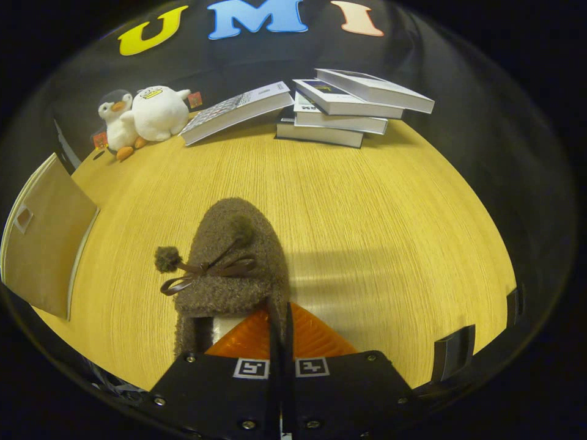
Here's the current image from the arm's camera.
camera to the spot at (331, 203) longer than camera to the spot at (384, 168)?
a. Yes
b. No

b

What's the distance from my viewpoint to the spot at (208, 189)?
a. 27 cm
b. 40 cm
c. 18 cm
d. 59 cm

a

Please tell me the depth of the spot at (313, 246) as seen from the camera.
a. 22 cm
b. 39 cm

a

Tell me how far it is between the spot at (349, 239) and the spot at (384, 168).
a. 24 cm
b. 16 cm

b

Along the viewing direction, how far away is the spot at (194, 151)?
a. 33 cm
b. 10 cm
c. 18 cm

a

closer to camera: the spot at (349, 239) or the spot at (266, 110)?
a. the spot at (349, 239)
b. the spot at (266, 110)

a

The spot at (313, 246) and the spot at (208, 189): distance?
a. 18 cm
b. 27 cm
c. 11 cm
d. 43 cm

a

